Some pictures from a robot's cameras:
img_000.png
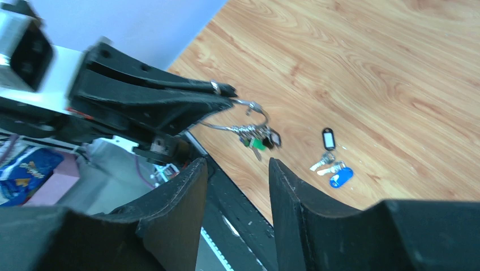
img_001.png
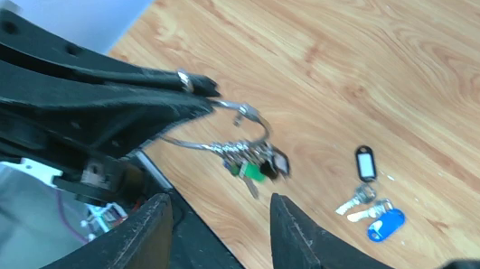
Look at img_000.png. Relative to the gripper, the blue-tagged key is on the right.
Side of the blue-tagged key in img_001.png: right.
